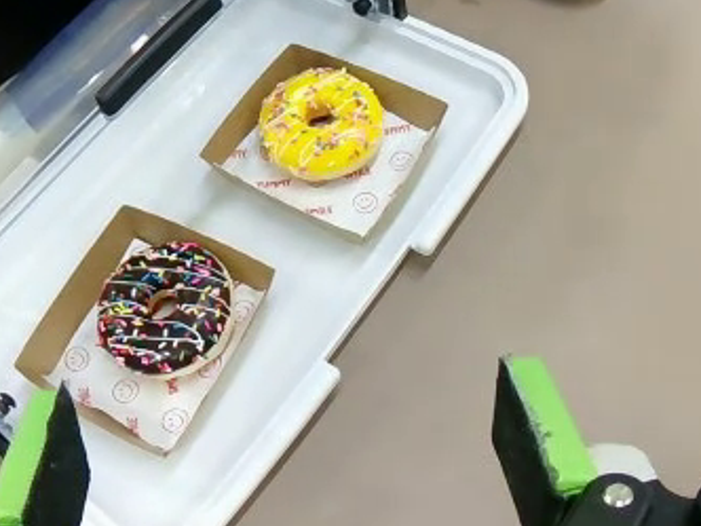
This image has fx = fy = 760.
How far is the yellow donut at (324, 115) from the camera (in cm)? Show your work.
Physical size ≈ 9.1 cm
Edges: (265, 143), (381, 104)
Size in the image = √((381 − 265)² + (143 − 104)²) = 122 px
Depth = focal length × physical size / size in the image = 760 × 9.1 / 122 = 56.7 cm
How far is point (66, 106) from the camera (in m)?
0.399
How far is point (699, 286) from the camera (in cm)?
47.3
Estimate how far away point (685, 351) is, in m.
0.451
